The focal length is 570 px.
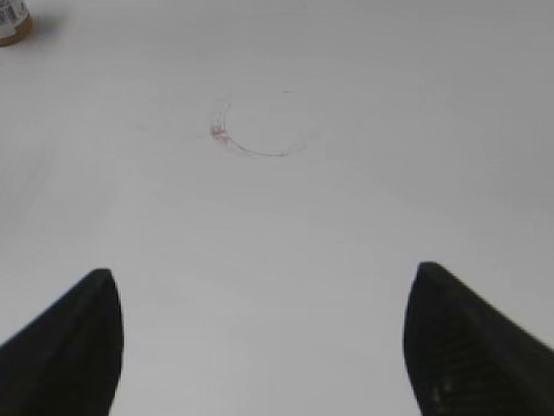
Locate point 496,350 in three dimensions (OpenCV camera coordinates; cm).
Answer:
(3.3, 2.1, 8.6)

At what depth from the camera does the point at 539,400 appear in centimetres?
7.4

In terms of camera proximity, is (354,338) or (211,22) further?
(211,22)

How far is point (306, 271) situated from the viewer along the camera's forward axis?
371mm

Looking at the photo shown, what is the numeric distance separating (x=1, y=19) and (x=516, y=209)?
0.453 metres

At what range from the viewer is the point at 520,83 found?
0.472 m

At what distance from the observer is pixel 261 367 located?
334 millimetres

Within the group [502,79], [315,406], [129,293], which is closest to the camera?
[315,406]

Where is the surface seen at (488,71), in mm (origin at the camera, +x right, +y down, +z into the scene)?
(178, -115, 481)

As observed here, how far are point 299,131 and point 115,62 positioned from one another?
0.184 metres

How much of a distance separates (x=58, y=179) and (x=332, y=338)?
0.764ft

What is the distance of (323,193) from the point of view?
0.409 metres

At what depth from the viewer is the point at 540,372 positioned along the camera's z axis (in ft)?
0.265

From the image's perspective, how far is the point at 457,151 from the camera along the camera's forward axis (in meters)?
0.428

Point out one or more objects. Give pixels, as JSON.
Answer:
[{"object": "faint ring stain", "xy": [264, 128]}]

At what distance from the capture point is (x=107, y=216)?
0.401 metres

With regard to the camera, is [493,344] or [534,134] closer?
[493,344]

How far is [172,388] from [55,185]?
183mm
